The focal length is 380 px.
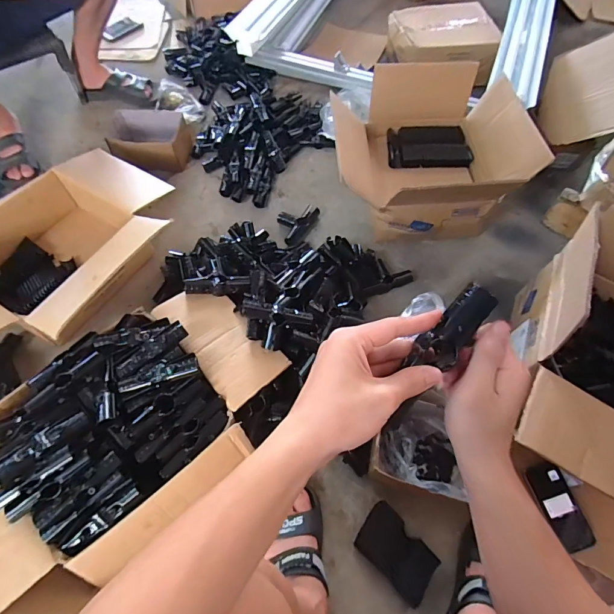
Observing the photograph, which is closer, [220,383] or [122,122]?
[220,383]

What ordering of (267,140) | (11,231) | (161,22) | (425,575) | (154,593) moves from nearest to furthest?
(154,593) < (425,575) < (11,231) < (267,140) < (161,22)

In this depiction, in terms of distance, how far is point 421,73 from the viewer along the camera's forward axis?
1.014 m

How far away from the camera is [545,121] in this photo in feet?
4.340

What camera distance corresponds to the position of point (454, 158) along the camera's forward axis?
108.6 centimetres

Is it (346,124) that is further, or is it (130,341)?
(346,124)

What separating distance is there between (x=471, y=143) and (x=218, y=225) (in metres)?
0.736

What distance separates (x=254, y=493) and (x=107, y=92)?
1479mm

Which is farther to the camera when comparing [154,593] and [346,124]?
[346,124]

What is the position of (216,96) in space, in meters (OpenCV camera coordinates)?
(-0.311, -0.722, 1.319)

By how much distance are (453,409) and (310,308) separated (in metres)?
0.443

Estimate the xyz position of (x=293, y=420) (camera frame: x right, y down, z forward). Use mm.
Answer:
(-10, 80, 274)

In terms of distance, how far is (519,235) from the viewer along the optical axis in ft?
3.508

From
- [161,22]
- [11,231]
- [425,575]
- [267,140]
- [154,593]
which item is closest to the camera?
[154,593]

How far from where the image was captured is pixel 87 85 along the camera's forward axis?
126.5cm

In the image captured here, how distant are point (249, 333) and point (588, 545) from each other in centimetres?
72.5

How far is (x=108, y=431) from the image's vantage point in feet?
2.012

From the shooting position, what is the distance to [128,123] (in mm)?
1195

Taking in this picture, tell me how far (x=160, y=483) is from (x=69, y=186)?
780 mm

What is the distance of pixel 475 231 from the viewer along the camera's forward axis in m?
1.000

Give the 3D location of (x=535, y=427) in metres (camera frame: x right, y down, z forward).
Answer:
(0.341, 0.180, 0.574)

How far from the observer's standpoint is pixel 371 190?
39.05 inches

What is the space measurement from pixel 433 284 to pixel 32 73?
1.619 m
